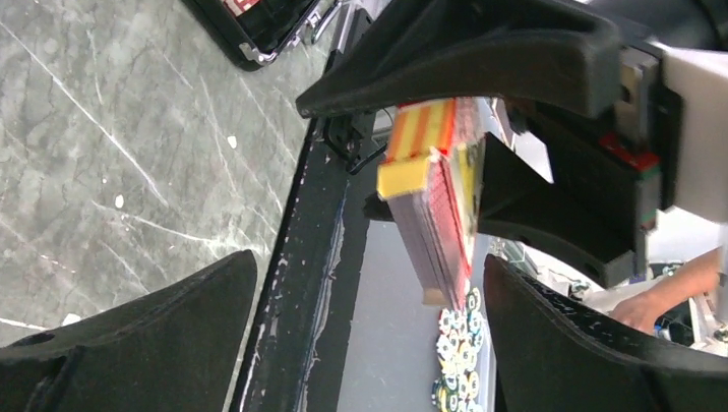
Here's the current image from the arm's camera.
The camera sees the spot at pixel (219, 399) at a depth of 11.7 cm.
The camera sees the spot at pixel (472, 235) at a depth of 17.0 cm.
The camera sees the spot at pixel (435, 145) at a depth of 12.9 cm.
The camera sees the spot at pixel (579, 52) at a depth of 9.9 cm.
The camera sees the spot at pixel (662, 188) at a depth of 13.8 cm.
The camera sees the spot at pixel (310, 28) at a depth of 44.2 cm.
